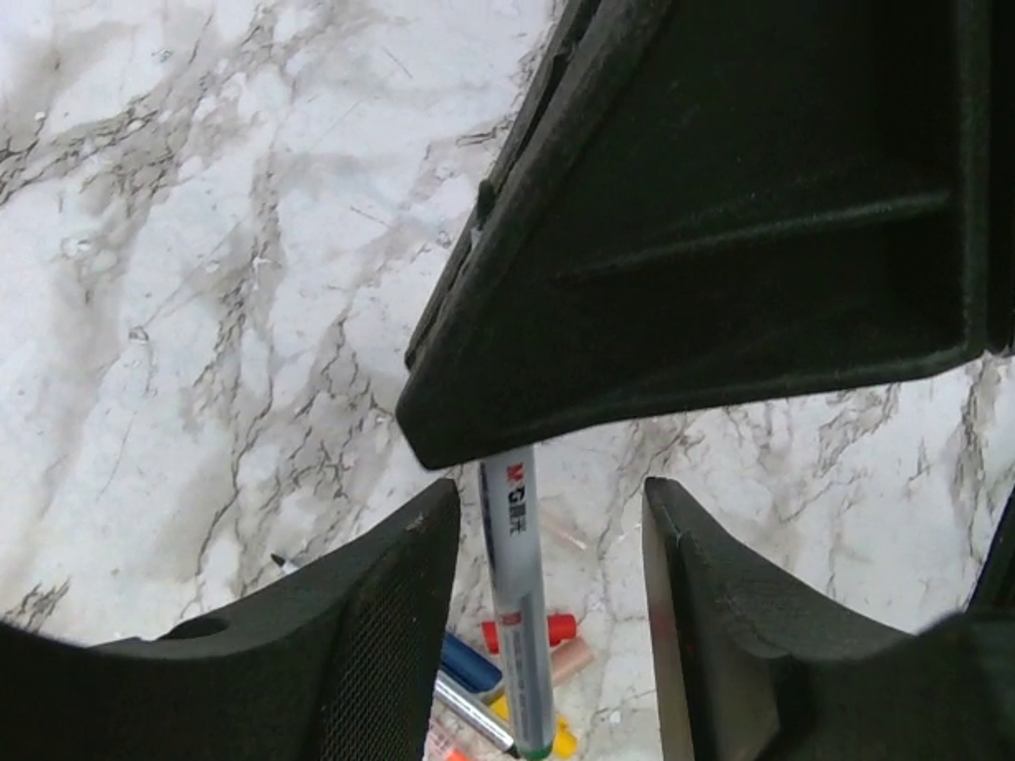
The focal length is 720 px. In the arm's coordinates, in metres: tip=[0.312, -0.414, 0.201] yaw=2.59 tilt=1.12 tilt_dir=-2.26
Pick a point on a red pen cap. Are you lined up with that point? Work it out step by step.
Red pen cap: pixel (566, 628)
Spot straight below the gripper: (453, 532)
Gap right in the picture ~ 0.050 m
Gap up in the picture ~ -0.042 m
Picture right, in the arm's axes = (cos(yaw), sin(yaw)) = (cos(2.59), sin(2.59)) = (-0.852, 0.524)
Picture up, in the arm's axes = (-sin(yaw), cos(yaw)) = (-0.524, -0.852)
Move = gap right * picture right + gap up * picture up = 0.050 * (-0.852, 0.524) + (-0.042) * (-0.524, -0.852) = (-0.021, 0.062) m
Goal = tip + move = (0.312, -0.414) + (-0.021, 0.062) = (0.291, -0.352) m
Distance to move = sqrt((-0.021)**2 + 0.062**2) = 0.065 m
Lined up (within 0.02 m)? 0.065 >= 0.02, so no
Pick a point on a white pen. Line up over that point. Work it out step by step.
White pen: pixel (509, 469)
Spot straight below the gripper: (453, 532)
Gap right in the picture ~ -0.014 m, ignoring height (the point only appears right of the landing spot because of the viewpoint)
Gap up in the picture ~ 0.001 m
Picture right, in the arm's axes = (cos(yaw), sin(yaw)) = (cos(2.59), sin(2.59)) = (-0.852, 0.524)
Picture up, in the arm's axes = (-sin(yaw), cos(yaw)) = (-0.524, -0.852)
Move = gap right * picture right + gap up * picture up = -0.014 * (-0.852, 0.524) + 0.001 * (-0.524, -0.852) = (0.011, -0.008) m
Goal = tip + move = (0.312, -0.414) + (0.011, -0.008) = (0.323, -0.422) m
Distance to move = sqrt(0.011**2 + (-0.008)**2) = 0.014 m
Lined up already (within 0.02 m)? 0.014 < 0.02, so yes
